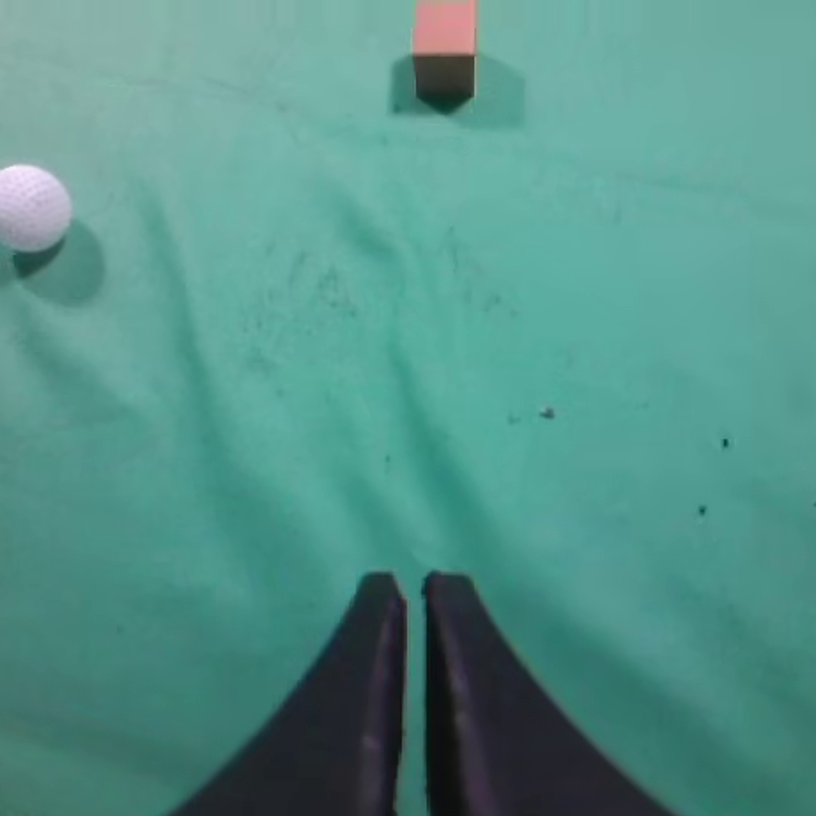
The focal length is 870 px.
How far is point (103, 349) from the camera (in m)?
0.406
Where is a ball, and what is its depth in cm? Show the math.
Location: (25, 206)
Endpoints: (25, 165), (25, 252)
Size in the image = 252 - 165 = 87 px
True size ≈ 4.0 cm
Distance from the camera = focal length * true size / size in the image = 870 * 4.0 / 87 = 40.0 cm
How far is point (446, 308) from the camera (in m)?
0.408
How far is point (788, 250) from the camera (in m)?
0.404
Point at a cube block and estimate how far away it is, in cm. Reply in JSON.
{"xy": [445, 48], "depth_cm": 42.3}
